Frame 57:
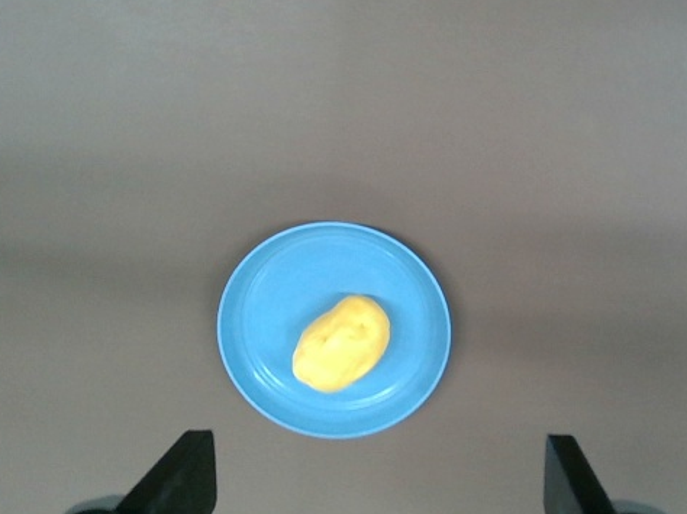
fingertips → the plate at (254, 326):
35.5 centimetres.
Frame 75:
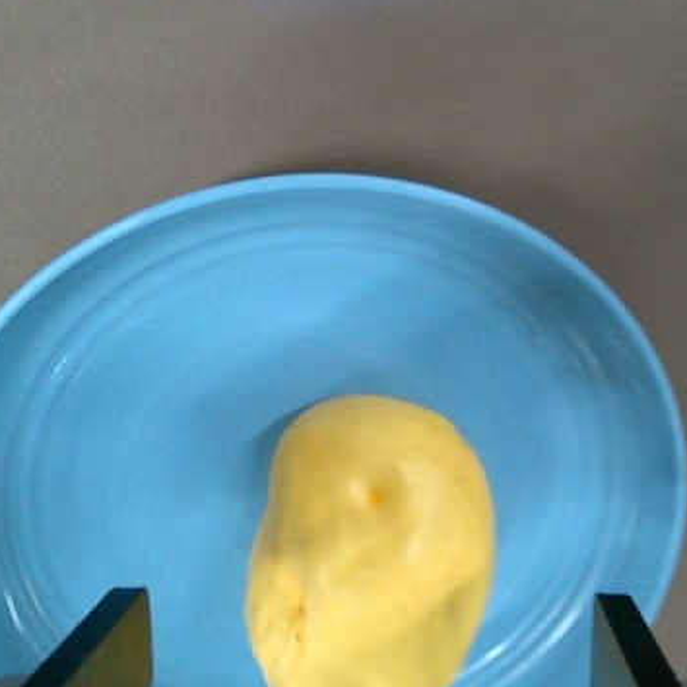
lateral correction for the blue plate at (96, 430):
Left by 7.5 centimetres.
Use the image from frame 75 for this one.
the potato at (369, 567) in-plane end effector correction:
Left by 0.3 centimetres and up by 0.3 centimetres.
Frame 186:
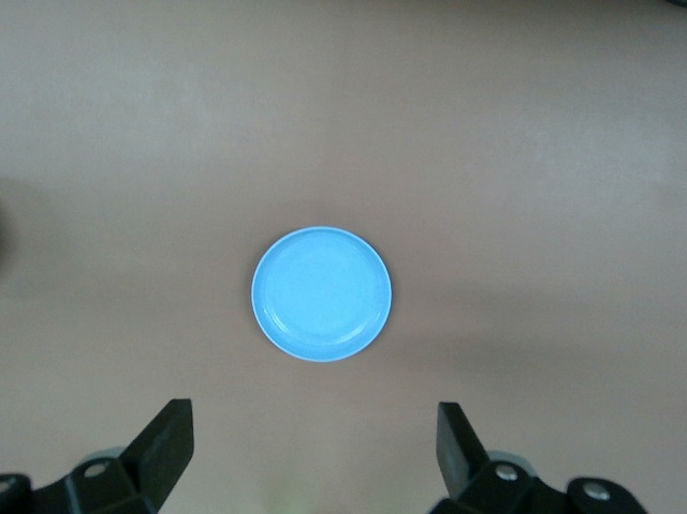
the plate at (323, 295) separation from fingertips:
44.4 centimetres.
